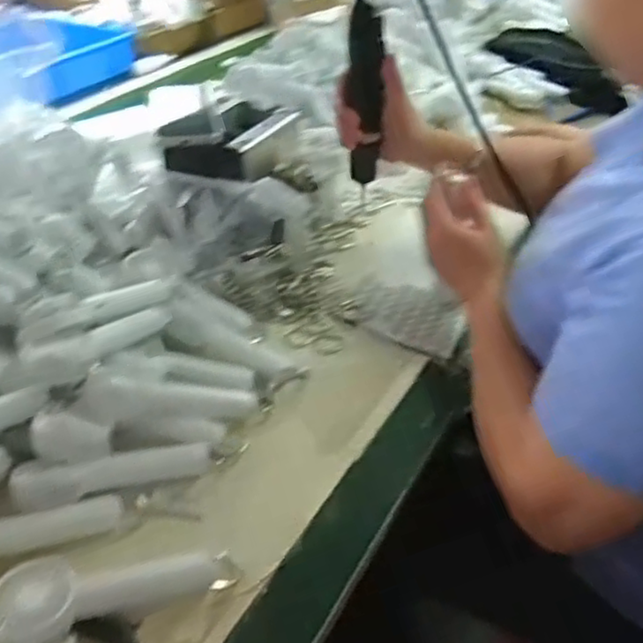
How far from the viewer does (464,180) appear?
677mm

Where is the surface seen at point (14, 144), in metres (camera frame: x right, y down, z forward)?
(-0.416, -0.242, 0.894)

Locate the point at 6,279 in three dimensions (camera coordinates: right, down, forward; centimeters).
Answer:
(-29.0, -4.1, 62.5)

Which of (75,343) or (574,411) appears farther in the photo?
(75,343)

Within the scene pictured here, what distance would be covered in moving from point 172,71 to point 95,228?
2.539 ft

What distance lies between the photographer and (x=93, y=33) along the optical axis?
1128 mm

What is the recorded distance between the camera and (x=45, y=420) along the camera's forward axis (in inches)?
21.89

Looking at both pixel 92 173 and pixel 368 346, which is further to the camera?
pixel 92 173

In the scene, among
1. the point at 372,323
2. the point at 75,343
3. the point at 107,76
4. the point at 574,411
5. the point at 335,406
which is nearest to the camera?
the point at 574,411

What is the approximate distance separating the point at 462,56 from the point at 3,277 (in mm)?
959

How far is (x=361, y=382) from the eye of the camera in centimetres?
68.0

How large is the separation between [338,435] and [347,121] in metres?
0.327

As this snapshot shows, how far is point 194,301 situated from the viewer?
695 millimetres

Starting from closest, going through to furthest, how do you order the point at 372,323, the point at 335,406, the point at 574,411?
the point at 574,411, the point at 335,406, the point at 372,323

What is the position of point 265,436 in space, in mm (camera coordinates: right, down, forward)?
(-49, 99, 624)

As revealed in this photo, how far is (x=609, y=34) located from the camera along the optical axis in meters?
0.458

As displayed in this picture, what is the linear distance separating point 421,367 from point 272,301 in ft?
0.583

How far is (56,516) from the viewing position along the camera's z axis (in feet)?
1.772

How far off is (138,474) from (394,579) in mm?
607

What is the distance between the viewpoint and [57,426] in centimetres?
55.9

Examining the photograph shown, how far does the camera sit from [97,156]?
104.4 cm

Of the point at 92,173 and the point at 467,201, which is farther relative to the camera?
the point at 92,173

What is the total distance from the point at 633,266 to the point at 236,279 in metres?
0.422
